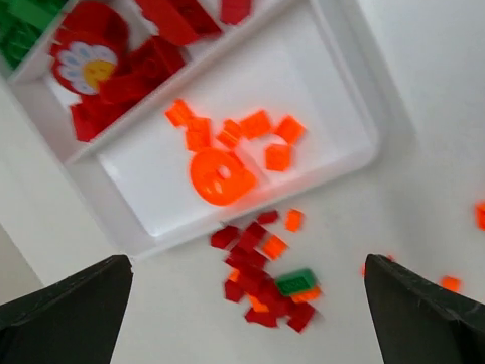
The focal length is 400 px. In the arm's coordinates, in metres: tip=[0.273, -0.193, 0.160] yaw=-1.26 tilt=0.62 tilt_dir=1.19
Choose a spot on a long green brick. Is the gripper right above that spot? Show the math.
Long green brick: pixel (300, 280)
Going straight down, the gripper lands at: (355, 151)
Error right in the image ≈ -0.032 m
Error up in the image ≈ -0.114 m
Image right, in the arm's axes = (cos(yaw), sin(yaw)) = (cos(-1.26), sin(-1.26)) = (0.306, -0.952)
Image up, in the arm's axes = (-sin(yaw), cos(yaw)) = (0.952, 0.306)
Move = error right × image right + error up × image up = -0.032 × (0.306, -0.952) + (-0.114) × (0.952, 0.306) = (-0.118, -0.004) m
New position = tip + move = (0.273, -0.193) + (-0.118, -0.004) = (0.155, -0.197) m
Length of the move = √((-0.118)² + (-0.004)²) = 0.118 m
Lined up (within 0.02 m)? 0.118 ≥ 0.02, so no
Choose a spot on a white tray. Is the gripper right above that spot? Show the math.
White tray: pixel (293, 61)
Going straight down, the gripper lands at: (355, 151)
Error right in the image ≈ -0.046 m
Error up in the image ≈ 0.054 m
Image right, in the arm's axes = (cos(yaw), sin(yaw)) = (cos(-1.26), sin(-1.26)) = (0.306, -0.952)
Image up, in the arm's axes = (-sin(yaw), cos(yaw)) = (0.952, 0.306)
Move = error right × image right + error up × image up = -0.046 × (0.306, -0.952) + 0.054 × (0.952, 0.306) = (0.037, 0.060) m
New position = tip + move = (0.273, -0.193) + (0.037, 0.060) = (0.310, -0.133) m
Length of the move = √(0.037² + 0.060²) = 0.070 m
Lined up (within 0.02 m)? 0.070 ≥ 0.02, so no
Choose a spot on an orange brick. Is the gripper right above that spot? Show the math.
Orange brick: pixel (278, 154)
Going straight down, the gripper lands at: (355, 151)
Error right in the image ≈ -0.051 m
Error up in the image ≈ -0.007 m
Image right, in the arm's axes = (cos(yaw), sin(yaw)) = (cos(-1.26), sin(-1.26)) = (0.306, -0.952)
Image up, in the arm's axes = (-sin(yaw), cos(yaw)) = (0.952, 0.306)
Move = error right × image right + error up × image up = -0.051 × (0.306, -0.952) + (-0.007) × (0.952, 0.306) = (-0.022, 0.046) m
New position = tip + move = (0.273, -0.193) + (-0.022, 0.046) = (0.251, -0.147) m
Length of the move = √((-0.022)² + 0.046²) = 0.051 m
Lined up (within 0.02 m)? 0.051 ≥ 0.02, so no
